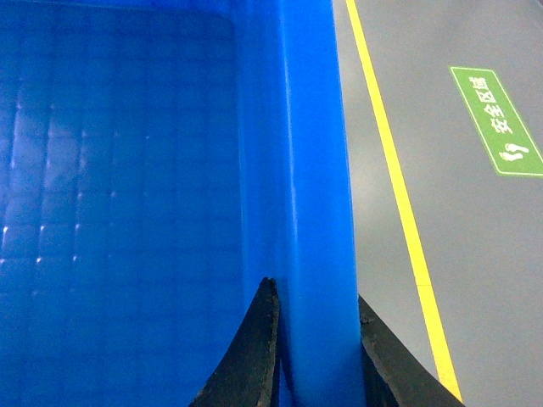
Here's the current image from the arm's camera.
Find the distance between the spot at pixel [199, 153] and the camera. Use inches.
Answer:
That's 9.4 inches.
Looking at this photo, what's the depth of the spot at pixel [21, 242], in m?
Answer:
Somewhere near 0.213 meters.
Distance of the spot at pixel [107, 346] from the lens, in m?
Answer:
About 0.207 meters.
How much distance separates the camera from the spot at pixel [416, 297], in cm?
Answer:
Its depth is about 129.9 centimeters.
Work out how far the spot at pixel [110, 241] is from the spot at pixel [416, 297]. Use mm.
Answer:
Just about 1293 millimeters.
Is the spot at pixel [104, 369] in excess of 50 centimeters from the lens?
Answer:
No.
